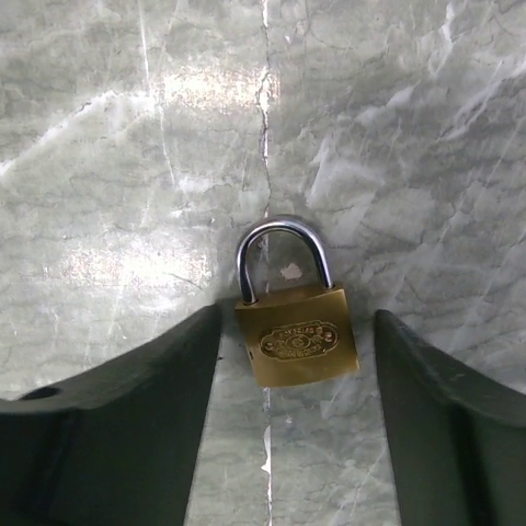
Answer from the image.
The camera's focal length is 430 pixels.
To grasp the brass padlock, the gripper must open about 3.6 cm.
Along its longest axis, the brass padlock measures 5.8 cm.
